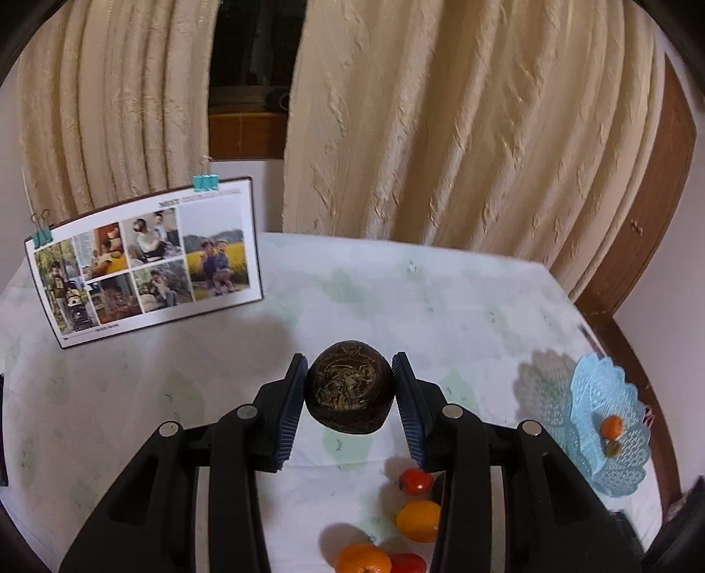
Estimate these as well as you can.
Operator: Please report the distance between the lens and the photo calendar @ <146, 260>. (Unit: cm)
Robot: approx. 22 centimeters
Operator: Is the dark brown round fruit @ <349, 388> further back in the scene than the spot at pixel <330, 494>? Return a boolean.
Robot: false
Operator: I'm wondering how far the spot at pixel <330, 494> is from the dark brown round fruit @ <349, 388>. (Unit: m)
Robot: approx. 0.14 meters
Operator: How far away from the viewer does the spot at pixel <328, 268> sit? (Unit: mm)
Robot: approx. 374 millimeters
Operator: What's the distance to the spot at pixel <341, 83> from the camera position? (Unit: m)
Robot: approx. 0.42 meters
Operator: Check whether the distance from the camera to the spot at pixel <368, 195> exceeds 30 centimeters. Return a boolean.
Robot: true
